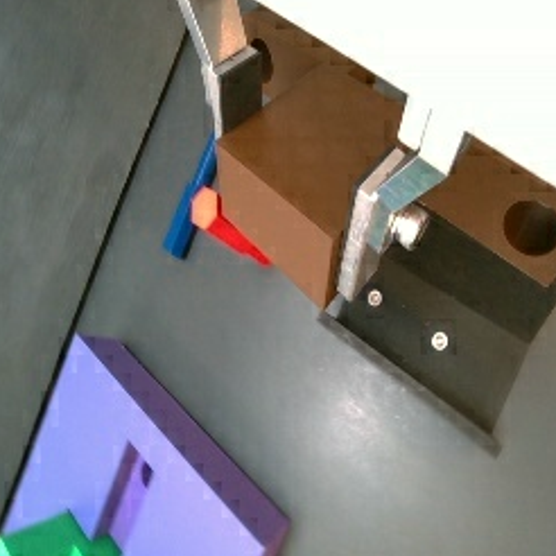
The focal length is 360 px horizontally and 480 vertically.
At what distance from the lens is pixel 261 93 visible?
0.539 ft

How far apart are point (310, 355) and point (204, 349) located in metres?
0.106

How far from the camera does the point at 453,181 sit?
0.550 ft

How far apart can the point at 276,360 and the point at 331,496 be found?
3.59 inches

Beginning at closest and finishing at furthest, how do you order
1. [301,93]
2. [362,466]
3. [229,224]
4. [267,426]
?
[301,93]
[229,224]
[362,466]
[267,426]

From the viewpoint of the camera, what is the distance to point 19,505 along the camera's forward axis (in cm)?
32.8

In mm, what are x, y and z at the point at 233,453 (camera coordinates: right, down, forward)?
(-39, 116, 310)

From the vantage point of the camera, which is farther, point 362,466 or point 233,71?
point 362,466

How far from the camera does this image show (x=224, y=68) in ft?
0.480

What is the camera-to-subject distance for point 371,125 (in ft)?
0.532

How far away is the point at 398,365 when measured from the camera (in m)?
0.262

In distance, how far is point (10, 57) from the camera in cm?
34.4

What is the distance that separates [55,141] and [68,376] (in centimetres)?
18.8

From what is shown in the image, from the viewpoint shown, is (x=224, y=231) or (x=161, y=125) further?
(x=161, y=125)

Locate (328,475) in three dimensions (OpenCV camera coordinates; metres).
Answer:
(0.040, 0.116, 0.276)

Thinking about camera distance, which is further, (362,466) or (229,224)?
(362,466)

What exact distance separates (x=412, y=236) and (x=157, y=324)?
0.306 meters

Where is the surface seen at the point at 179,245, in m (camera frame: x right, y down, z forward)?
(-0.097, -0.024, 0.347)

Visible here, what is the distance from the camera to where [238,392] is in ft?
1.039

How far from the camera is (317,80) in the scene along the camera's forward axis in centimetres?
18.2

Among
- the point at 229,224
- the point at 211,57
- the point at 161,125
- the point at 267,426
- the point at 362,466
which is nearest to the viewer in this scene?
the point at 211,57

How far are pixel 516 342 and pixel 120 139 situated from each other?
0.398 m

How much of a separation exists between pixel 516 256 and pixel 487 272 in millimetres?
76
